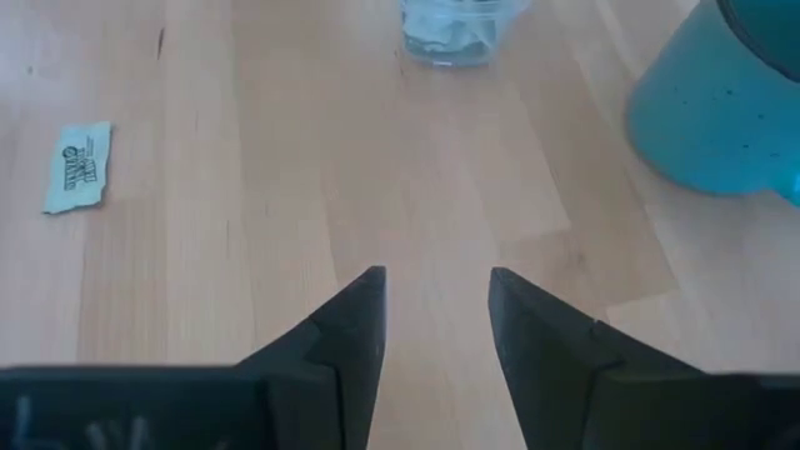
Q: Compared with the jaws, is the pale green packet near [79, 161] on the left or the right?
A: Left, as far as I can tell.
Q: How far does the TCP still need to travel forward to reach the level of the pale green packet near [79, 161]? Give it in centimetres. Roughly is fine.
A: Still 15 centimetres.
